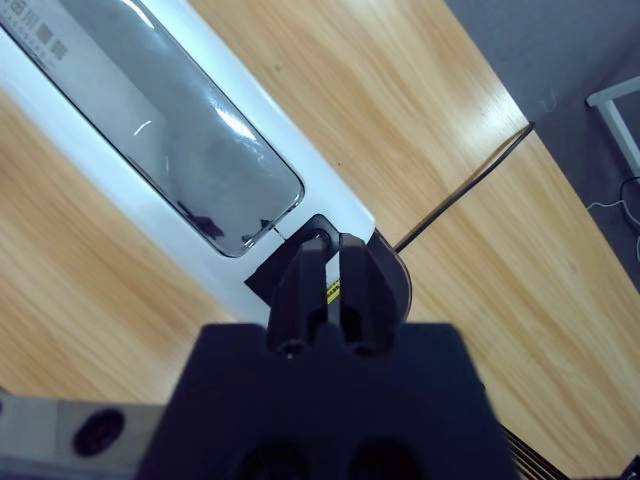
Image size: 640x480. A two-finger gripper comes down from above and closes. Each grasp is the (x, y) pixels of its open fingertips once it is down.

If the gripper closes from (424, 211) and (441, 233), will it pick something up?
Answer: No

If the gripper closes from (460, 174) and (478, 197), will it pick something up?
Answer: Yes

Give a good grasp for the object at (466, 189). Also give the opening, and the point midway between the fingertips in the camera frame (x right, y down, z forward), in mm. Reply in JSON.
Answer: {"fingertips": [[464, 175], [478, 193]], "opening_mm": 31, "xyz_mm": [188, -92, 392]}

